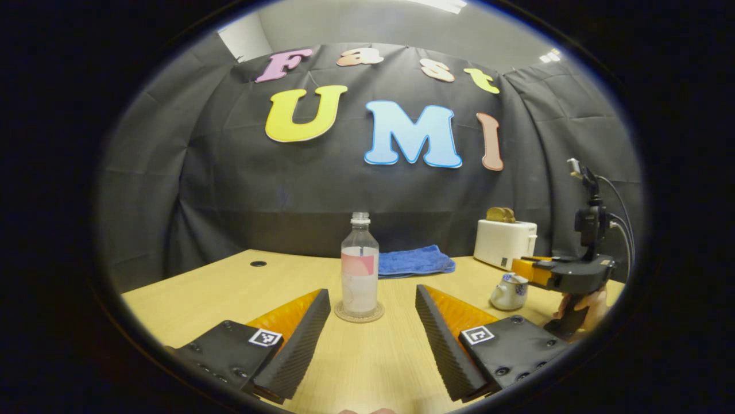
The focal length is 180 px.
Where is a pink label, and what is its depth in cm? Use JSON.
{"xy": [358, 265], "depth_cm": 28.7}
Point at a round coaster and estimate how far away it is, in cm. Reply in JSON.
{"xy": [379, 311], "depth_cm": 31.8}
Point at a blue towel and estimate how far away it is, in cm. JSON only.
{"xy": [425, 260], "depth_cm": 56.3}
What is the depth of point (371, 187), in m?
0.649
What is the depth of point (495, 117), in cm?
67.8
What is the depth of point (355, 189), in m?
0.648
